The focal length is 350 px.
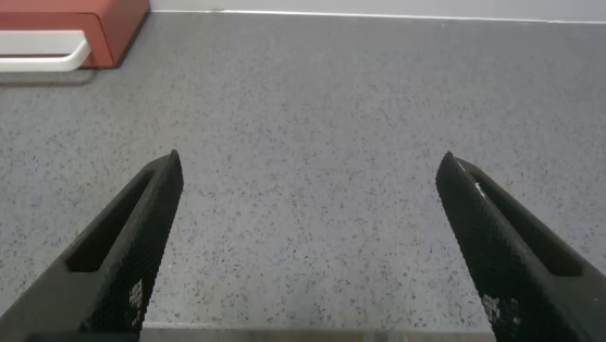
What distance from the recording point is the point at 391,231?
311 millimetres

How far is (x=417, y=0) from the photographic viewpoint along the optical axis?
629 mm

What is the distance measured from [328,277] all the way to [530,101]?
1.225ft

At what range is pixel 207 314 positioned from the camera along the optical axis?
249 millimetres

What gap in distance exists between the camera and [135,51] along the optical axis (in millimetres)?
516

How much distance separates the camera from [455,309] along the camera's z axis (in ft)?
0.868

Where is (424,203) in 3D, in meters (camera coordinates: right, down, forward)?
(0.114, 0.030, 0.337)

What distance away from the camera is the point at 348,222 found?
0.315 metres

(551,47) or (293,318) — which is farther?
(551,47)

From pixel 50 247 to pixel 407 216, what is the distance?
0.308 metres

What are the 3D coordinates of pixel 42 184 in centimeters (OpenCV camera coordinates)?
(-25.2, 1.3, 32.5)

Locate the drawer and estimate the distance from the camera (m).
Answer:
(46,20), 0.421 m

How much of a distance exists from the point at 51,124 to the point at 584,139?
610 mm

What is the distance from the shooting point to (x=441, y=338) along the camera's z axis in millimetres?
254

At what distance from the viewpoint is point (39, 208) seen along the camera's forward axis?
0.305 metres

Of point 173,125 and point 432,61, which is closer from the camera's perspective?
point 173,125

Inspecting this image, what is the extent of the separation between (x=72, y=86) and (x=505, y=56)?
0.622 metres

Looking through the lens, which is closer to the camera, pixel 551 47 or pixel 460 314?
pixel 460 314
